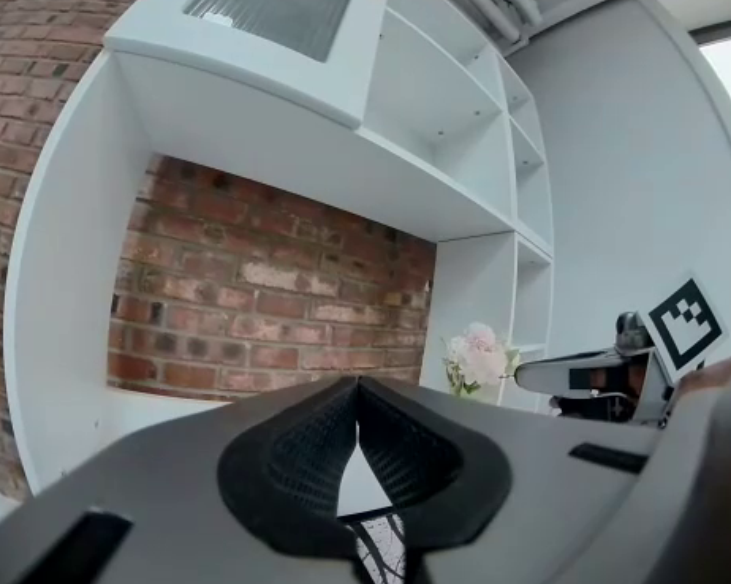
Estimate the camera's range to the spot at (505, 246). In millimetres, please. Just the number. 485
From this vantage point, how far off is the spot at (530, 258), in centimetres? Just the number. 61
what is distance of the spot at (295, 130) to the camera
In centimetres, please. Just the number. 25
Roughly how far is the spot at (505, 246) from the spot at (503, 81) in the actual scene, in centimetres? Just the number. 68
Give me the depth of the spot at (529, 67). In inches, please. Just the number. 35
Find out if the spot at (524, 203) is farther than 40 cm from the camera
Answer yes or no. yes
